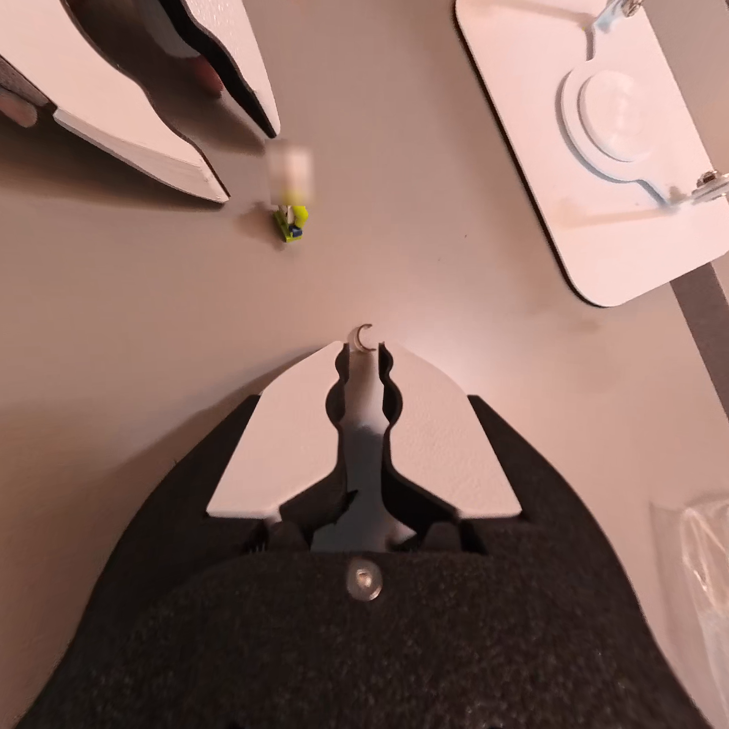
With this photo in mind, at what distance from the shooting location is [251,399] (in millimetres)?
93

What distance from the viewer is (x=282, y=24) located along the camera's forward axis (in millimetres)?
162

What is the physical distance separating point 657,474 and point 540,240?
0.532 feet

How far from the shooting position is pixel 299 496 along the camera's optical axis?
0.066 metres

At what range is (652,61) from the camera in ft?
0.736

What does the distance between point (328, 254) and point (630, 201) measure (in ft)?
0.692

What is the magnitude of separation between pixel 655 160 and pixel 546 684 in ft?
1.004

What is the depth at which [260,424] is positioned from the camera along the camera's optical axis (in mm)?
84

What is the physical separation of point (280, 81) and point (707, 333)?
316 mm

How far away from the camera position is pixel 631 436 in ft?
0.620

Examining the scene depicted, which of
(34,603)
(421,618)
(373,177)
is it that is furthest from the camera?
(373,177)

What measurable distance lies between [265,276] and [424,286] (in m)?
0.083

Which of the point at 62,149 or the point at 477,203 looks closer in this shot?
the point at 62,149

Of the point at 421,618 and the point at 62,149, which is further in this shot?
the point at 62,149

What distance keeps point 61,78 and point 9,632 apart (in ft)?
0.612

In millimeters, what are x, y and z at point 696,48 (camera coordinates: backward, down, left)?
(-248, -257, -270)

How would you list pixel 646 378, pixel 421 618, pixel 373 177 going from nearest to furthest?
pixel 421 618 < pixel 373 177 < pixel 646 378

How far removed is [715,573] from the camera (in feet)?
0.633

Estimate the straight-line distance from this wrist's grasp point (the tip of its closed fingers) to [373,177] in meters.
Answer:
0.096

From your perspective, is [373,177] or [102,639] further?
[373,177]

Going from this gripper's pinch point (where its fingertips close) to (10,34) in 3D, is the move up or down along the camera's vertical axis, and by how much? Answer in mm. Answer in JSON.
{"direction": "up", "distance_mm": 82}

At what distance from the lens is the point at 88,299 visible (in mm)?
128

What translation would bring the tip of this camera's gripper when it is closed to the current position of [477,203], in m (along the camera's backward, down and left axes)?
(-0.036, -0.087, -0.067)

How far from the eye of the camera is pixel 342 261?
0.156 metres

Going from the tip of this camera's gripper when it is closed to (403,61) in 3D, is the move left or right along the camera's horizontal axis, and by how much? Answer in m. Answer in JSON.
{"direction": "right", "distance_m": 0.023}

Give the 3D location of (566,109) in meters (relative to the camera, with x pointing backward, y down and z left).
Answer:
(-0.195, -0.163, -0.128)

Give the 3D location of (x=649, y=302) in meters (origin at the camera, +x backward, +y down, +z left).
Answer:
(-0.205, -0.042, -0.190)
